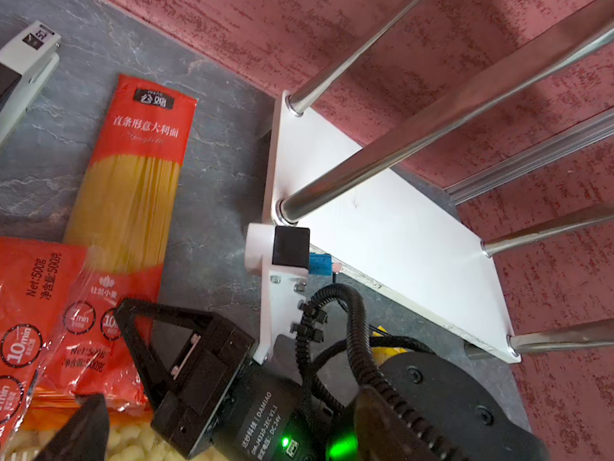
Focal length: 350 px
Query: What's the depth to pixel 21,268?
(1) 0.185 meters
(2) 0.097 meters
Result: (1)
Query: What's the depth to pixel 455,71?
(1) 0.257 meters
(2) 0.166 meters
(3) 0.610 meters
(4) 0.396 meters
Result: (3)
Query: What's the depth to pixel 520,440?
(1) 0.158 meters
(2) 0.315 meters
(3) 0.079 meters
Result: (1)
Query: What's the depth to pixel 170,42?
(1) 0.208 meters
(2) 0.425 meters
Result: (2)
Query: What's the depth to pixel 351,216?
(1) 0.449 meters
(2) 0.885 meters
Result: (1)
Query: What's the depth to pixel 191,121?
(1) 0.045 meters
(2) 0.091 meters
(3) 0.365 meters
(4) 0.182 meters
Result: (3)
